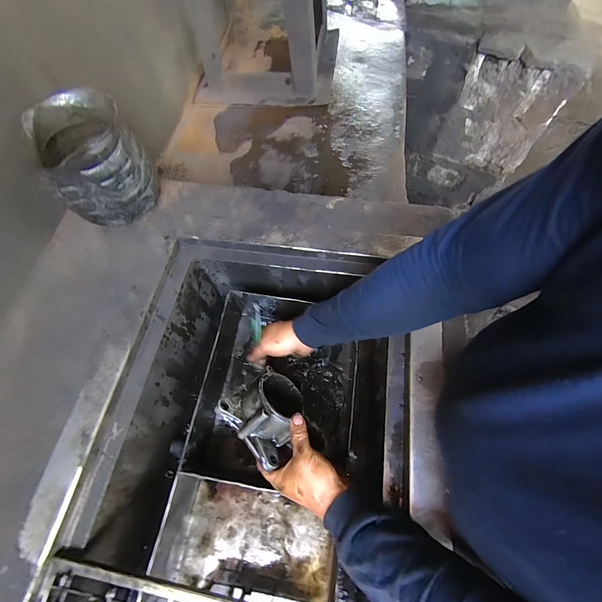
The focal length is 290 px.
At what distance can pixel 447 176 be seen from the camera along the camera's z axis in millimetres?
1454

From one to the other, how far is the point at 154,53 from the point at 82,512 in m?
0.998

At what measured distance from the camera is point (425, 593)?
0.902 feet

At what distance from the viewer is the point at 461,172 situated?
4.600ft

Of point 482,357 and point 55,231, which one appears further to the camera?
point 55,231

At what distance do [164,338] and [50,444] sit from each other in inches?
8.22

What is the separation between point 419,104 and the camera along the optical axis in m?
1.254

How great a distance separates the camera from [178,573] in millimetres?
499

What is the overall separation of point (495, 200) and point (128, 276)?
0.558m

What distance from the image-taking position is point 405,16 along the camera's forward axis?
3.549 ft

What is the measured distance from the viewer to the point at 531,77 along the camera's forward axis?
1.006 meters

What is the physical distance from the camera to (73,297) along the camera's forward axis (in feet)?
1.668

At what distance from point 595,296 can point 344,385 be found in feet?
1.551

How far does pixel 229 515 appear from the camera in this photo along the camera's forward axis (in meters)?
0.535

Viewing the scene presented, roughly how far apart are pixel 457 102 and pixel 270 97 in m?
0.802

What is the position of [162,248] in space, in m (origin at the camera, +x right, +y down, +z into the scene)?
(-0.259, -0.099, 0.550)

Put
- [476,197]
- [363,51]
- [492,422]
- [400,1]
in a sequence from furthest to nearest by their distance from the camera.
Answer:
[476,197], [400,1], [363,51], [492,422]

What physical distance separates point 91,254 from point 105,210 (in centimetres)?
9.1

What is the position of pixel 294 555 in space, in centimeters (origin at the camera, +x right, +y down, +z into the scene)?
(-1.2, 44.0, 50.5)

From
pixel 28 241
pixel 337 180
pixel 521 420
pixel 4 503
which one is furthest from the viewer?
pixel 337 180

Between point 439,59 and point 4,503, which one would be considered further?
point 439,59

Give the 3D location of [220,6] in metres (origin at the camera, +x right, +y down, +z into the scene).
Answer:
(-0.248, -0.912, 0.907)

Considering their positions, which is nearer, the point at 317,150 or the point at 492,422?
the point at 492,422
